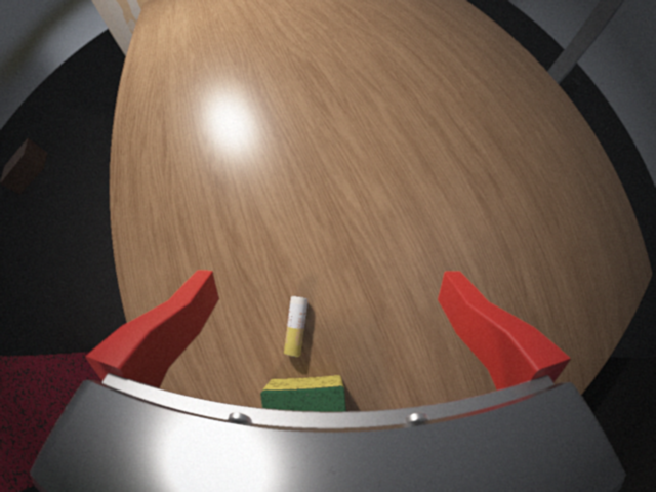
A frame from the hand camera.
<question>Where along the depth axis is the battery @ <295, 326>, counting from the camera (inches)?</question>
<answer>8.1</answer>
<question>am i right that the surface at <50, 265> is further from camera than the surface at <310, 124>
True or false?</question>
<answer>true</answer>
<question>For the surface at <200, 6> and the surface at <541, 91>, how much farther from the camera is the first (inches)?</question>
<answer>2.1</answer>
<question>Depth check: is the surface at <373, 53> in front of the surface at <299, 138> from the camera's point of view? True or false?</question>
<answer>false</answer>
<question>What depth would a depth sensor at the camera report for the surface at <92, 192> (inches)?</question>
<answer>45.2</answer>
